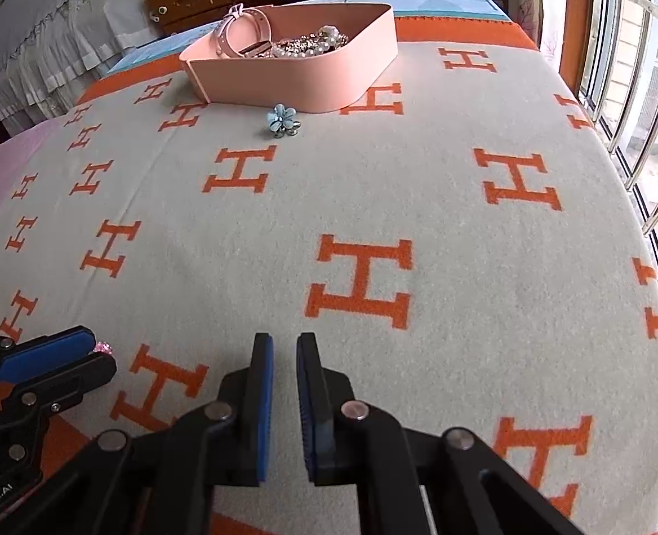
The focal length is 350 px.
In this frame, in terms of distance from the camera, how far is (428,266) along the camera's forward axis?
0.511ft

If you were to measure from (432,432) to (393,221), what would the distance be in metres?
0.10

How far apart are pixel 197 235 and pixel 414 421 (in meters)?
0.15

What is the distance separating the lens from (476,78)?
228mm

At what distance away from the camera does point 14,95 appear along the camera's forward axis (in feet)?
3.90

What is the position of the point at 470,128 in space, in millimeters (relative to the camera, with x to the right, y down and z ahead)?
(95, -88, 199)

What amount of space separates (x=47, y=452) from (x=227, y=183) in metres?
0.21

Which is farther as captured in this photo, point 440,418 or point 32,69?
point 32,69

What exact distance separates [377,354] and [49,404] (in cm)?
14.2

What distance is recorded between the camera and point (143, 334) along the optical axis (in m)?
0.16

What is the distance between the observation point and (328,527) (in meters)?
0.10

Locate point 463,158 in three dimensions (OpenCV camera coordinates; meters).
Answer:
(0.082, -0.063, 0.187)

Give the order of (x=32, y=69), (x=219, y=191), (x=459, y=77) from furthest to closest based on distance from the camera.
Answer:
(x=32, y=69), (x=459, y=77), (x=219, y=191)

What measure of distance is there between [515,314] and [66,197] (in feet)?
1.20

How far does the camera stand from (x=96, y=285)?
0.19 meters

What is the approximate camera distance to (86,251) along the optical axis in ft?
0.68

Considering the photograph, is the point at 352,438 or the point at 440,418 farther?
the point at 440,418

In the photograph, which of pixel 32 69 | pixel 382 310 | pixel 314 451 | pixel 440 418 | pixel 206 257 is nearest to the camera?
pixel 314 451

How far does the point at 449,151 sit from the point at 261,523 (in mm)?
214

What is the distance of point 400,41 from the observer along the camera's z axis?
28.0cm

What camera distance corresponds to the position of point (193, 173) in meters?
0.23

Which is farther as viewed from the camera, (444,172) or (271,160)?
(271,160)

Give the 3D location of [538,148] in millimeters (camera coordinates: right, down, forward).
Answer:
(136, -72, 180)
